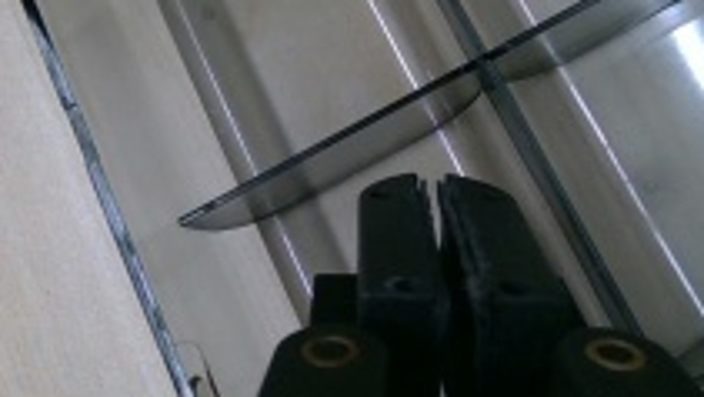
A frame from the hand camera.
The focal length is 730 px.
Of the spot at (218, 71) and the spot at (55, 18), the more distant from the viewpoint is the spot at (218, 71).
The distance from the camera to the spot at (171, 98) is 157 millimeters.
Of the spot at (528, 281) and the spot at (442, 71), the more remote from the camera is the spot at (442, 71).
